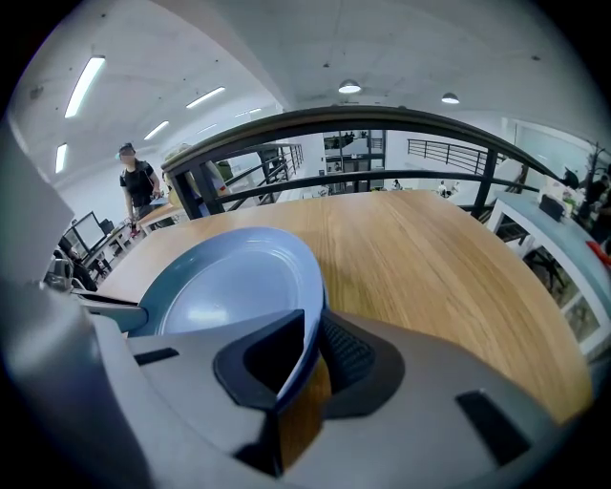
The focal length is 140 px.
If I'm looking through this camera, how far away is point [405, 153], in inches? 213 in.
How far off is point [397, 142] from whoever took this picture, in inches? 206 in.
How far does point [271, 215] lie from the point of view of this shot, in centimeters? 37 cm.
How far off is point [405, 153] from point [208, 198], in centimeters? 794 cm.
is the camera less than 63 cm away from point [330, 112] Yes.
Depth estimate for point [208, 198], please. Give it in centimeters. 54 cm.
